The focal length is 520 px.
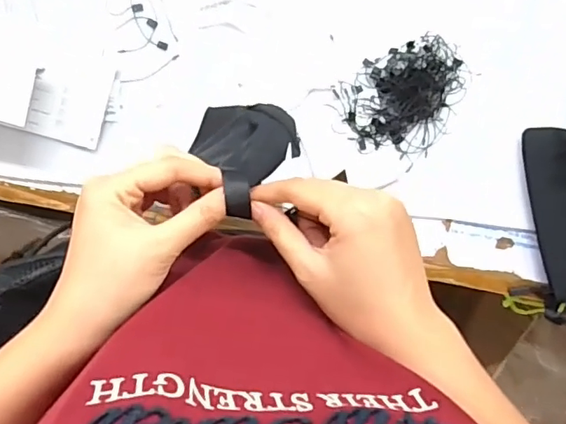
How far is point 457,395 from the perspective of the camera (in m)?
0.287

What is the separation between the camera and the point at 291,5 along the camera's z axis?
523 mm

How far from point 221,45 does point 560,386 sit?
1005 millimetres

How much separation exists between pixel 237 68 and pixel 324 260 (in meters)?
0.305

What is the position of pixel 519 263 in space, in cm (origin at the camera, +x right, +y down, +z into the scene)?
(26.8, 5.7, 57.4)

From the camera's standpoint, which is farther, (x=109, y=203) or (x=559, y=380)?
(x=559, y=380)

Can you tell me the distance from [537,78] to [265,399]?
1.579 feet

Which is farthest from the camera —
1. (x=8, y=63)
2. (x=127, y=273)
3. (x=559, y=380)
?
(x=559, y=380)

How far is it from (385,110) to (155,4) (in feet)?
0.854

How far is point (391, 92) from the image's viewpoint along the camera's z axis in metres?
0.532

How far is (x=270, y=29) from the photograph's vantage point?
0.523 metres

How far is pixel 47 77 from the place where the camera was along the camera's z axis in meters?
0.523

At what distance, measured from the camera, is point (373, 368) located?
276 millimetres

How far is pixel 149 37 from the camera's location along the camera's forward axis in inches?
20.57

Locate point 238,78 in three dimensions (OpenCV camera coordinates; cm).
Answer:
(-4.5, -14.0, 52.9)

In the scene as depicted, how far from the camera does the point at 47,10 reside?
20.51 inches

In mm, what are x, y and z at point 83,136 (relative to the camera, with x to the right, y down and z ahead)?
(-199, -78, 526)

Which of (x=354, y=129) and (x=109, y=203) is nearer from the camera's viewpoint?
(x=109, y=203)

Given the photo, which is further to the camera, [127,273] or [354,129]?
[354,129]

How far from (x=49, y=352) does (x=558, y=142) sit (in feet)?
1.646

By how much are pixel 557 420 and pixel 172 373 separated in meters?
1.110

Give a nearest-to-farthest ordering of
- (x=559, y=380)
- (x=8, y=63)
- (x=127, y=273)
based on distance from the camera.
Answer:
(x=127, y=273), (x=8, y=63), (x=559, y=380)

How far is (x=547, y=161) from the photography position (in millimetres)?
537
